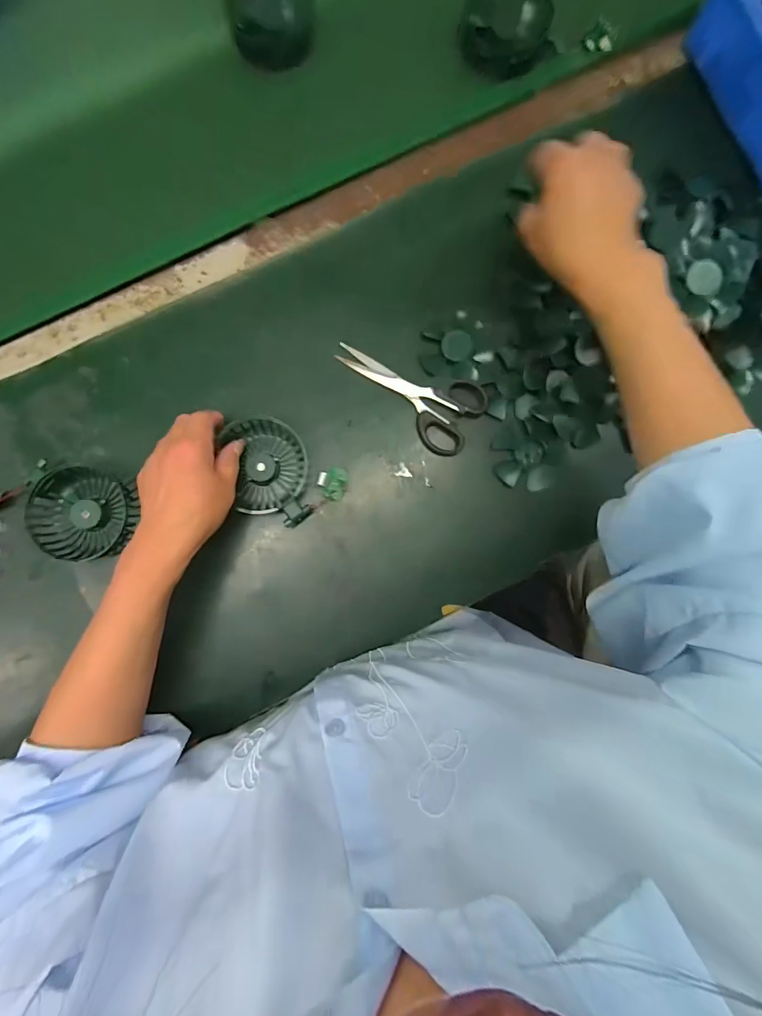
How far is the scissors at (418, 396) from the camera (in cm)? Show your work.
Opposite edges: (334, 355), (487, 403)
Actual size parallel to the image plane ≈ 16.0 cm
Size in pixels = sqrt((487 - 334)^2 + (403 - 355)^2) = 160 px
Focal length ≈ 440 px
Depth = focal length * actual size / size in pixels = 440 * 16.0 / 160 = 44.0 cm
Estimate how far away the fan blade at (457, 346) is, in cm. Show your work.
Opposite edges: (418, 357), (495, 357)
Actual size parallel to the image plane ≈ 7.7 cm
Size in pixels = 495 - 418 = 77 px
Depth = focal length * actual size / size in pixels = 440 * 7.7 / 77 = 44.0 cm
